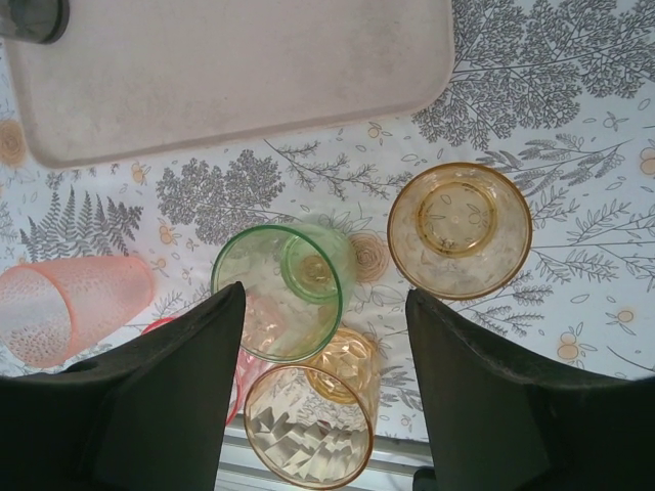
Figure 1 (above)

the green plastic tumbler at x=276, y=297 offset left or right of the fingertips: left by 4.2 cm
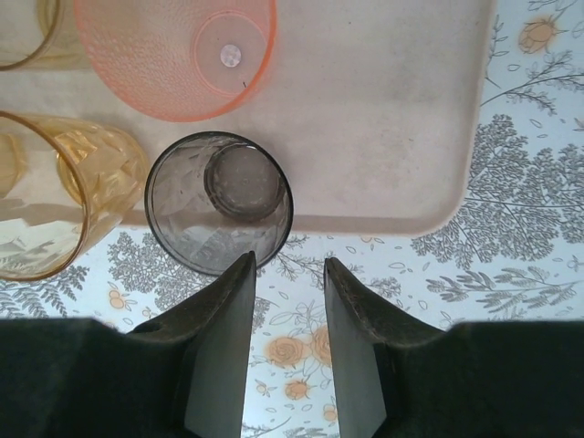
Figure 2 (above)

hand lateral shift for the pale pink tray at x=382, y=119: right by 5.9 cm
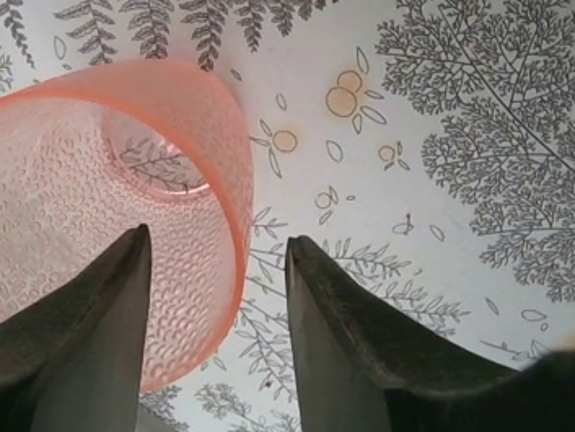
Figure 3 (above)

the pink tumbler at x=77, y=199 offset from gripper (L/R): left by 4.8 cm
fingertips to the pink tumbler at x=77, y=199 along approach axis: 4.7 cm
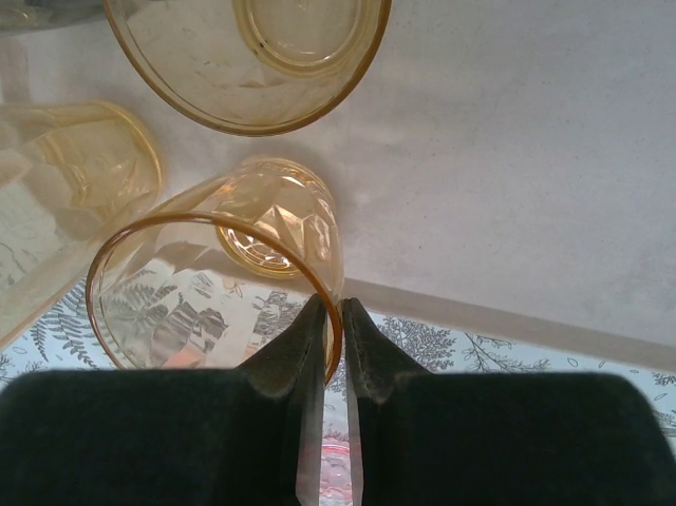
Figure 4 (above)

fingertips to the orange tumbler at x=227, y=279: 8.5 cm
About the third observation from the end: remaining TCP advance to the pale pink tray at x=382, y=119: 11.6 cm
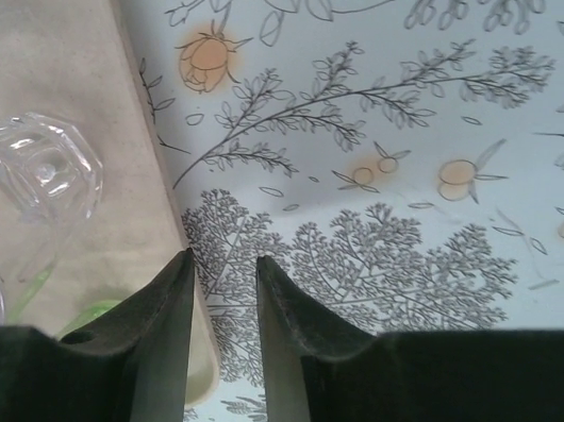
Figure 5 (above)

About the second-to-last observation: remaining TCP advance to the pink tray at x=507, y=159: 6.9 cm
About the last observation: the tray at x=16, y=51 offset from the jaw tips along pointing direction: 5.7 cm
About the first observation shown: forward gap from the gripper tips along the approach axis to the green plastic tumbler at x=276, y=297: 9.9 cm
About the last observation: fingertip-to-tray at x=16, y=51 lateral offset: left by 7.5 cm
